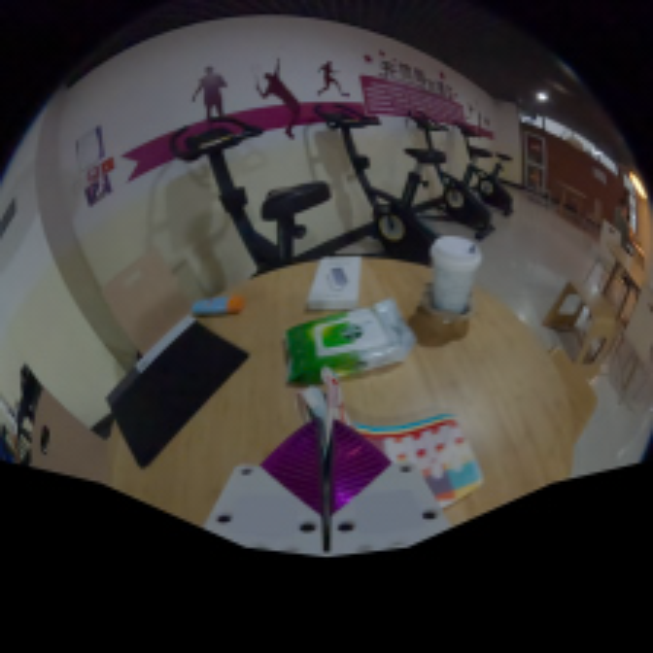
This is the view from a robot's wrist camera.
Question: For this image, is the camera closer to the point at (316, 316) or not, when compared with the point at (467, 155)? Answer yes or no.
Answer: yes

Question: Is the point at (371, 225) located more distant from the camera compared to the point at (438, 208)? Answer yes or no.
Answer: no

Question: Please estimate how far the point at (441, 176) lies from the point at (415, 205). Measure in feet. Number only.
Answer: 2.0

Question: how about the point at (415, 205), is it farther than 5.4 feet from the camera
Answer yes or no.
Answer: yes

